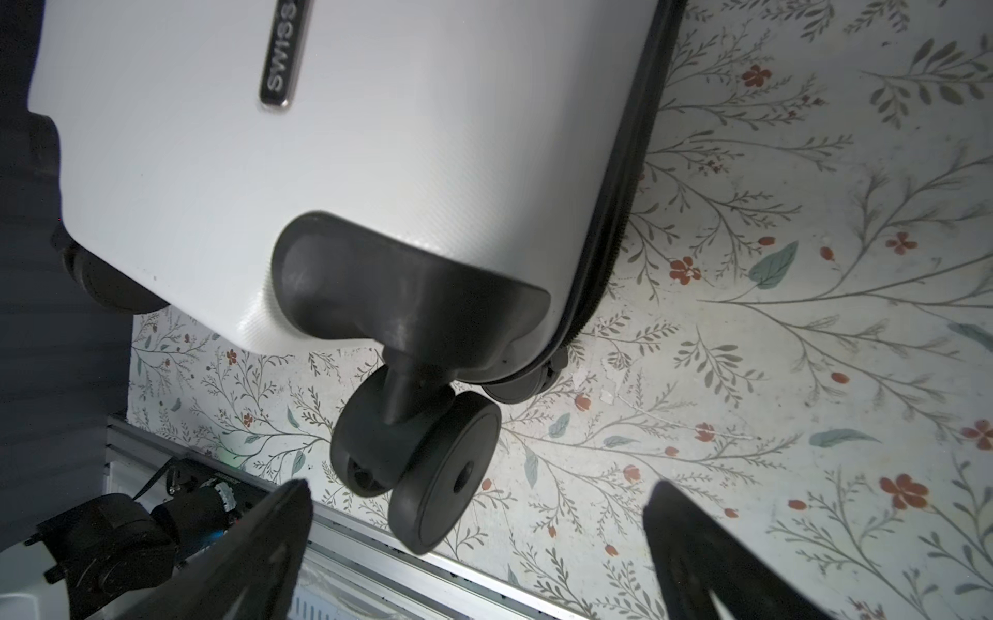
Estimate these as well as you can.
left-right and up-down from the gripper axis to the luggage at (339, 171) (centimetres; count right and up as positive): [-3.8, 7.4]
the black twin wheel at (425, 457) offset left or right of the fingertips (centimetres; use signs: + is right): -1.6
forward gap from the jaw tips along the gripper's axis to the black twin wheel at (425, 457) (centimetres): 1.6
